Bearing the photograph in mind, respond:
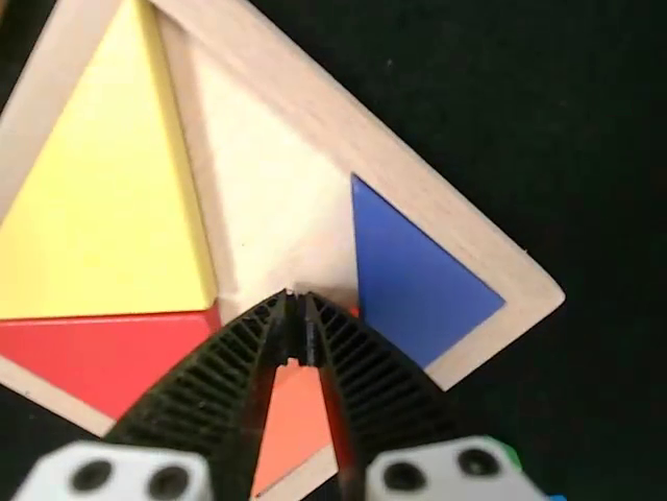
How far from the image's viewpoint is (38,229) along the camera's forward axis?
12.0 cm

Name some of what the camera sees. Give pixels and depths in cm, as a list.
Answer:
- blue triangle (412, 277): 12.4 cm

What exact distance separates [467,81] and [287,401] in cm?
10.3

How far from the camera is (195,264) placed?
12.3cm

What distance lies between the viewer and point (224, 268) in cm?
12.8

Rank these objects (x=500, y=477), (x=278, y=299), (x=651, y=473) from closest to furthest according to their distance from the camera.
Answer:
(x=500, y=477), (x=278, y=299), (x=651, y=473)

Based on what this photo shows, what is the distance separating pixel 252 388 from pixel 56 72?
79 mm

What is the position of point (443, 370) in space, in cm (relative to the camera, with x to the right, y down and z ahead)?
(3.4, 3.7, 13.8)

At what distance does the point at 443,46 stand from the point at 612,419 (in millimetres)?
121

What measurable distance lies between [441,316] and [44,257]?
10.6 cm

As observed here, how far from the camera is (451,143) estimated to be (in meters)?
0.11

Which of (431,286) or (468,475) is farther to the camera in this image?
(431,286)

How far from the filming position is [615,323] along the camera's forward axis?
5.07 inches

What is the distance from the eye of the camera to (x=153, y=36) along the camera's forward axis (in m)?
0.10

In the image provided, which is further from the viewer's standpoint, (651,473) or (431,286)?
(651,473)

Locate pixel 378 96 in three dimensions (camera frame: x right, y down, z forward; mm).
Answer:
(11, -32, 105)

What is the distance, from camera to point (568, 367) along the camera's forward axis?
13.6 cm

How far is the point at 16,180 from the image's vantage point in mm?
114
